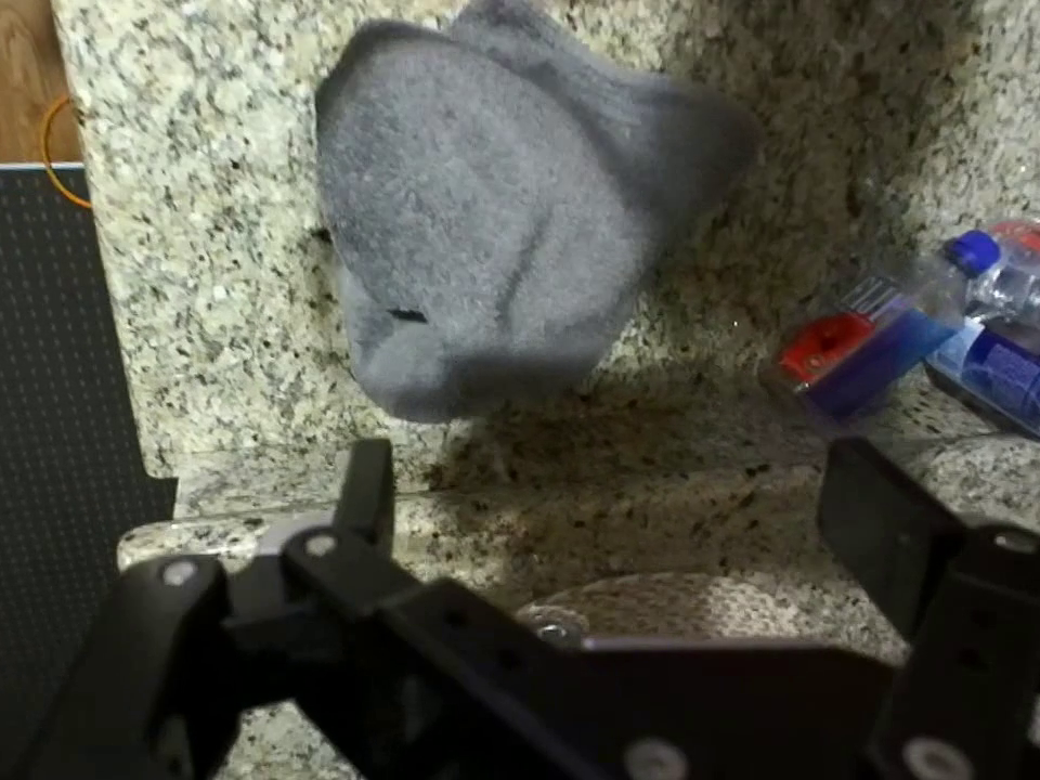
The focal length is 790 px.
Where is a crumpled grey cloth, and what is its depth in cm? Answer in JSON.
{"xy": [491, 218], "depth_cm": 37.6}
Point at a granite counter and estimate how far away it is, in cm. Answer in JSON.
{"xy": [221, 270], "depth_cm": 50.1}
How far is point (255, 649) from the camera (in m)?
0.112
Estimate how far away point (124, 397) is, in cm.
146.5
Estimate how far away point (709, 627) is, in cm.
58.8
